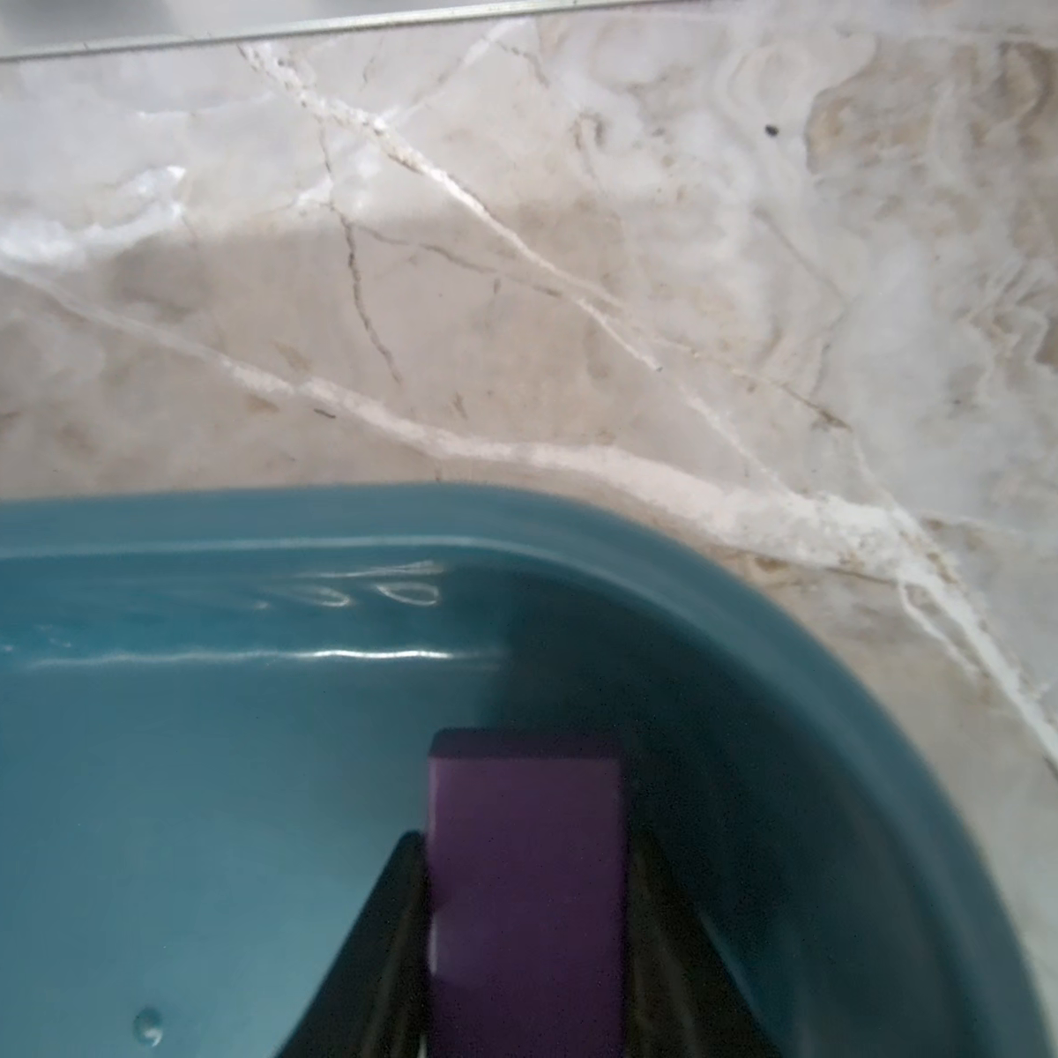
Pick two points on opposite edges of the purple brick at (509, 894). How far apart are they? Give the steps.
Real size ≈ 2.6 cm
Opposite edges: (432, 894), (623, 894)
Size in pixels = 623 − 432 = 191 px
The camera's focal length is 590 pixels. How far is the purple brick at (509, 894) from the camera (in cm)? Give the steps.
Depth = focal length × real size / size in pixels = 590 × 2.6 / 191 = 8.0 cm
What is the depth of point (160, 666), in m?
0.122
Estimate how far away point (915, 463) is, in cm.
11.5
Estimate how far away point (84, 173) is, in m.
0.144
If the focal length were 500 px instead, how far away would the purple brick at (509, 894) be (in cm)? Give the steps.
Depth = focal length × real size / size in pixels = 500 × 2.6 / 191 = 6.8 cm
